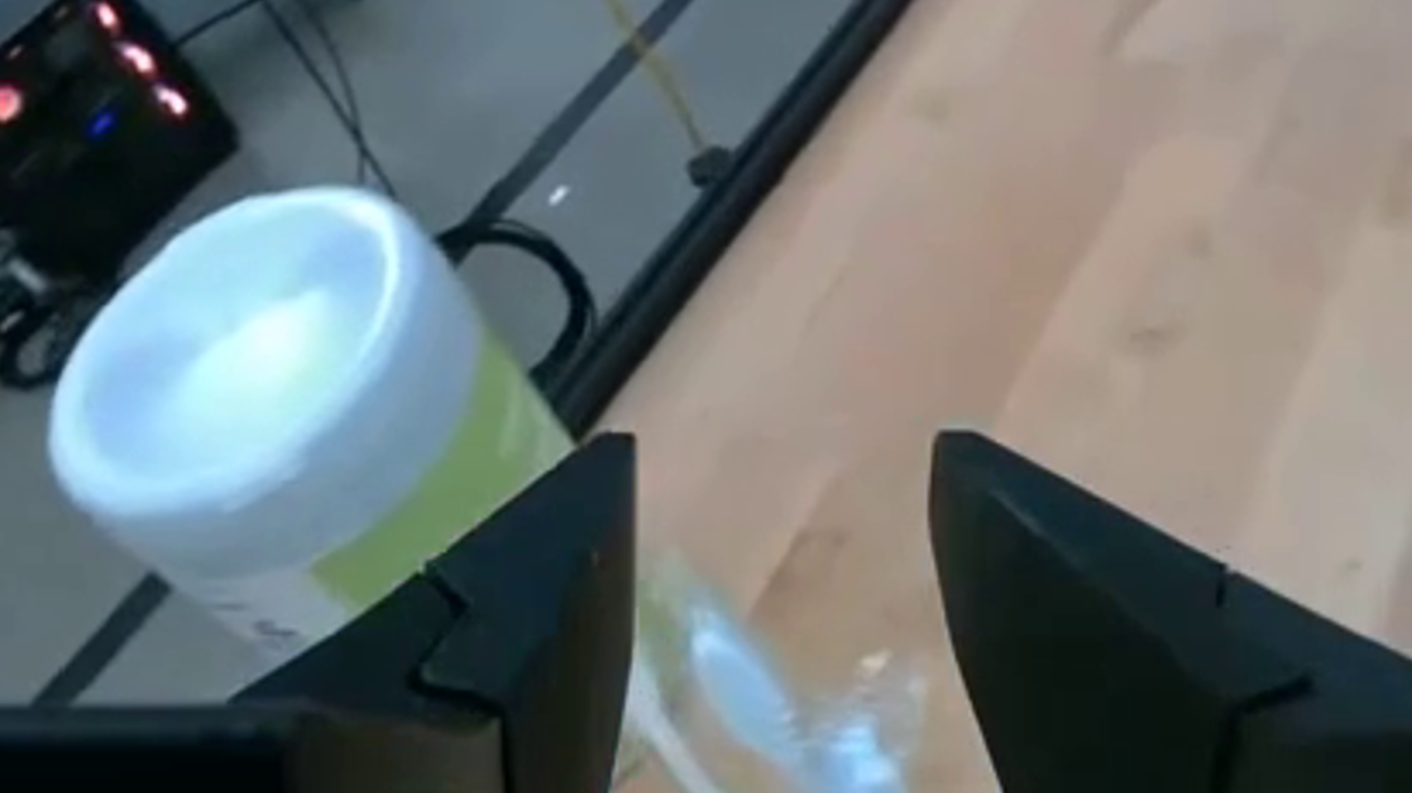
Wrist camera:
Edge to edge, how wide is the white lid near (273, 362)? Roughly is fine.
99 mm
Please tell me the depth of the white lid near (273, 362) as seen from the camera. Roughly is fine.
263 mm
